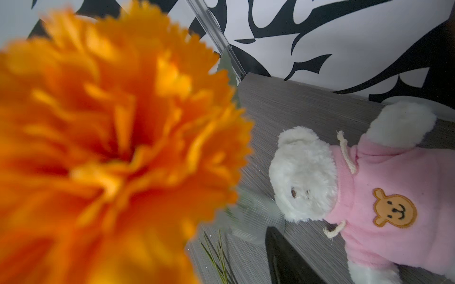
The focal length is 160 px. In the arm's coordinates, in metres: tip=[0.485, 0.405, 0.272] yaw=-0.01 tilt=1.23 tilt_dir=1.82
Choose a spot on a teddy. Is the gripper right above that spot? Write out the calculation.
Teddy: pixel (378, 187)
Where the gripper would land: (310, 264)
Offset right in the image ~ 0.107 m
Offset up in the image ~ 0.057 m
Image right, in the arm's axes = (cos(yaw), sin(yaw)) = (cos(-0.01), sin(-0.01)) = (1.000, -0.010)
Image up, in the arm's axes = (-sin(yaw), cos(yaw)) = (0.010, 1.000)
Move = offset right * image right + offset up * image up = 0.107 * (1.000, -0.010) + 0.057 * (0.010, 1.000) = (0.108, 0.056) m
New position = tip + move = (0.485, 0.405) + (0.108, 0.056) = (0.593, 0.461) m
Length of the move = sqrt(0.108**2 + 0.056**2) = 0.122 m
Lined up (within 0.02 m)? 0.122 >= 0.02, so no
